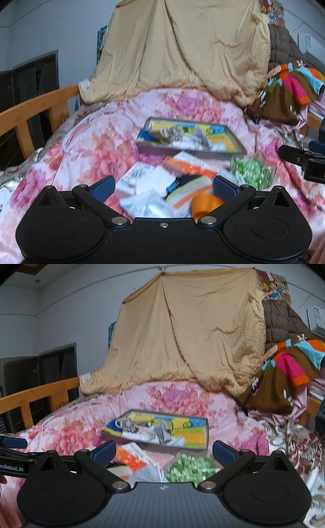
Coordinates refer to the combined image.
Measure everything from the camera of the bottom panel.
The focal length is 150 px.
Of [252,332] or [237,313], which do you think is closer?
[252,332]

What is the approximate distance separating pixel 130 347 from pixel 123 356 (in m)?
0.088

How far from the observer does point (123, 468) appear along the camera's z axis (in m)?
0.312

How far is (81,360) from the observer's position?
148.6 cm

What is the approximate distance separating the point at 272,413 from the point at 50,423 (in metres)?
0.793

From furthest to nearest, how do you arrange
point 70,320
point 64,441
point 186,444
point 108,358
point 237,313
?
point 70,320, point 108,358, point 237,313, point 186,444, point 64,441

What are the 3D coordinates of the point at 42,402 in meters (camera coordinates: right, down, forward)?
(-1.868, -0.050, 1.755)

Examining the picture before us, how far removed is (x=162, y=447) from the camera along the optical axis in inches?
17.12

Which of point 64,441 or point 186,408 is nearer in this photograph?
point 64,441

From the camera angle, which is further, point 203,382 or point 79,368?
point 79,368

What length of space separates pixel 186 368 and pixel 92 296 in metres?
1.443

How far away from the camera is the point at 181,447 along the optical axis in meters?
0.418

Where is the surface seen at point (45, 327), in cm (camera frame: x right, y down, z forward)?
(-176.7, -116.7, 149.4)

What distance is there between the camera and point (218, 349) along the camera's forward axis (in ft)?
3.059

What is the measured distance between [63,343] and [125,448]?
1.843 m

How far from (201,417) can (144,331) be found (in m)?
0.792

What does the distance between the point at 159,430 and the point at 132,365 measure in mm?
653

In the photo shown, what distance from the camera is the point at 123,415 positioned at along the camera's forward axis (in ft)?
2.109

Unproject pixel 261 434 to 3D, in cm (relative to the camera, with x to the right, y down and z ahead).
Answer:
(32.0, 9.6, 41.8)

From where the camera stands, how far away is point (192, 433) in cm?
56.7

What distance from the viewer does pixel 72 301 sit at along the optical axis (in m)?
1.308

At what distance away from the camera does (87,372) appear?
1498mm

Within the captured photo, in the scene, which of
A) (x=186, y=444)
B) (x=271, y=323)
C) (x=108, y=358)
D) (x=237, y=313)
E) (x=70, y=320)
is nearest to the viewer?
(x=186, y=444)
